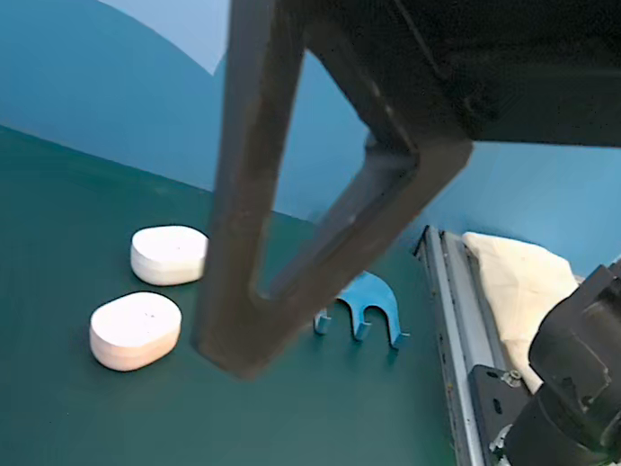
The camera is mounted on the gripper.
1. Find the real distance, not the image one, between the spot at pixel (x=450, y=115) and the spot at pixel (x=230, y=267). No need to be exact.
The distance is about 58 millimeters.
2. does the spot at pixel (x=350, y=34) sit further than 50 millimeters away from the lens
Yes.
3. So how far away from us is the peach case at (x=136, y=332) in this picture? No need to be exact.
Looks like 382 millimeters.
4. Point to a white case.
(x=168, y=253)
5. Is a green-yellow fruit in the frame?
No.
